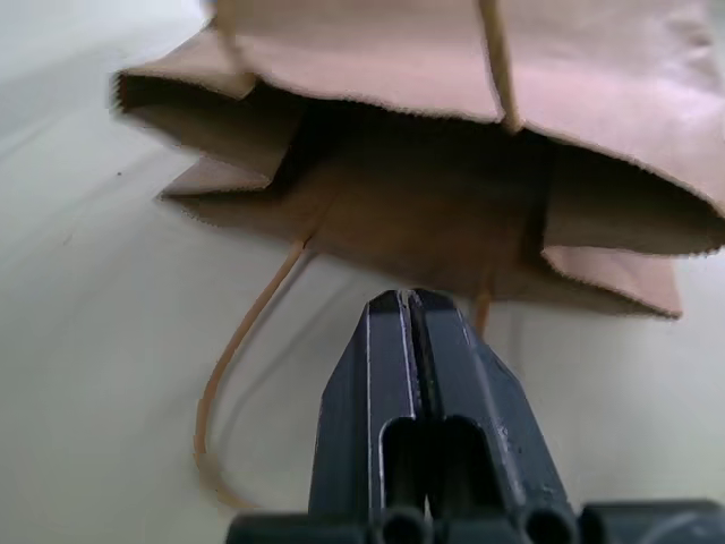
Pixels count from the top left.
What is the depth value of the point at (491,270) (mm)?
130
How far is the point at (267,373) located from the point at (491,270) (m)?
0.07
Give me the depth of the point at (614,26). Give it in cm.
16
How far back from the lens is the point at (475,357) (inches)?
3
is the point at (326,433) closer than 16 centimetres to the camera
Yes
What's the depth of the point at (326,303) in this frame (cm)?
14
